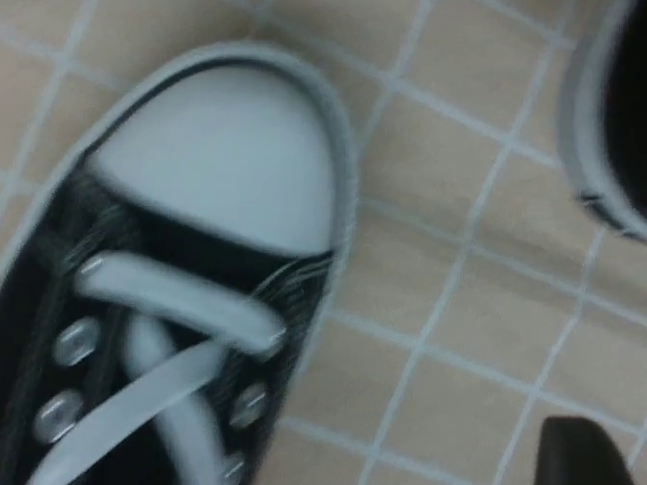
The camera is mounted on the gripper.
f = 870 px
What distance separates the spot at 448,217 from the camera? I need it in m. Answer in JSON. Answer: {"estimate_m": 0.303}
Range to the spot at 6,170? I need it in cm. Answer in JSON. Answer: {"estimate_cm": 27.6}
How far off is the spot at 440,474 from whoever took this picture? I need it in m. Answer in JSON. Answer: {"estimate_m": 0.305}
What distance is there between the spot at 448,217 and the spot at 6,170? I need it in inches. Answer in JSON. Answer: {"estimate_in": 5.7}
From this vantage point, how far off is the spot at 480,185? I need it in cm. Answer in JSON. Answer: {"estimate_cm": 30.5}
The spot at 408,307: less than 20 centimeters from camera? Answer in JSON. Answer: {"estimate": false}
